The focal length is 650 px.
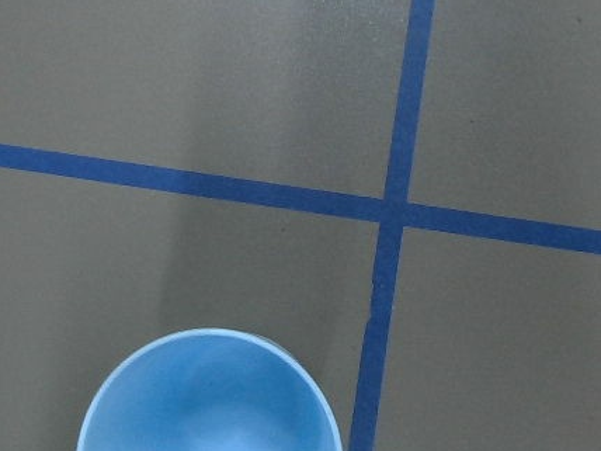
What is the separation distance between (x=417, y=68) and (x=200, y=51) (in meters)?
0.095

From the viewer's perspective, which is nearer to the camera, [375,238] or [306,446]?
[306,446]

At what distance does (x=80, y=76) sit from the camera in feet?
0.916

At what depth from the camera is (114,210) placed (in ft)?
0.906

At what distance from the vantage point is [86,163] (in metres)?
0.277

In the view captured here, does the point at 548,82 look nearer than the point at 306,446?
No

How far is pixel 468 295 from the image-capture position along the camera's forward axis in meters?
0.270

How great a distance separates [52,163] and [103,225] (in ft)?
0.115

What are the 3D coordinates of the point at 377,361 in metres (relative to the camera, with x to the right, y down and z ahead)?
(0.031, 0.056, 0.270)

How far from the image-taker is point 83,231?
27.6 cm

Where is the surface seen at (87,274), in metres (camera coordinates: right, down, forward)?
(-0.090, 0.021, 0.275)

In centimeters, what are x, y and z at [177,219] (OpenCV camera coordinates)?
(-5.2, -0.2, 27.5)

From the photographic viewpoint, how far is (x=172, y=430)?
258 mm

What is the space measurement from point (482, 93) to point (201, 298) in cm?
14.7

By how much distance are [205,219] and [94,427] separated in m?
0.105

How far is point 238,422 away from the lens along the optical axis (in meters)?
0.268

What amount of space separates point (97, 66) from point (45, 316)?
11.0 centimetres

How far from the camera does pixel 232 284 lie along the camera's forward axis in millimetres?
273

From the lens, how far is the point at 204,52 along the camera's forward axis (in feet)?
0.913

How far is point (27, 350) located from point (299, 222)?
12.6 centimetres
